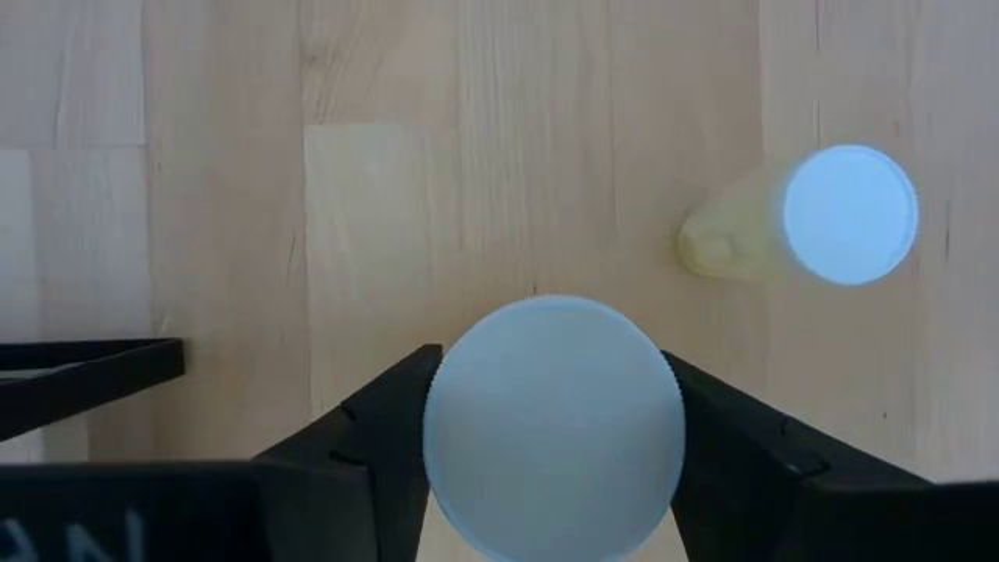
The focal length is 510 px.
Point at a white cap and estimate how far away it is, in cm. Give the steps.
Location: (848, 216)
Edge pixels: (848, 145), (848, 284)
Span in the image = 284 - 145 = 139 px
Actual span ≈ 2.6 cm
Depth = focal length × actual span / span in the image = 510 × 2.6 / 139 = 9.5 cm
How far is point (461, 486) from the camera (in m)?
0.081
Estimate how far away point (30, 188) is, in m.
0.149
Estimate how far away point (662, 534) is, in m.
0.155
